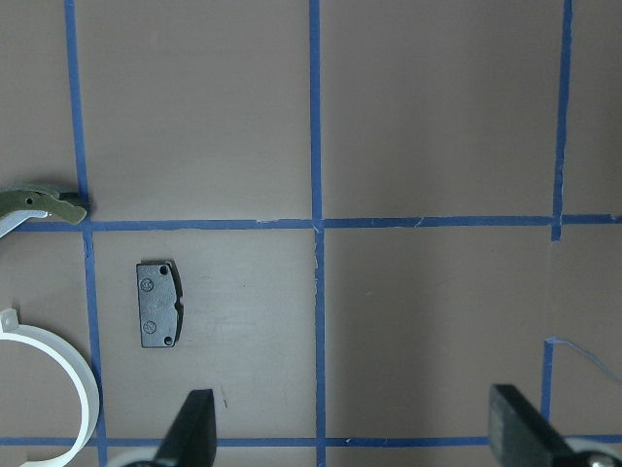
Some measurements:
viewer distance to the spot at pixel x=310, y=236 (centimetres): 46
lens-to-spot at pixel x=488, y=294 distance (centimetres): 47
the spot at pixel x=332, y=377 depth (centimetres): 48
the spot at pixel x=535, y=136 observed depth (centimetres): 45
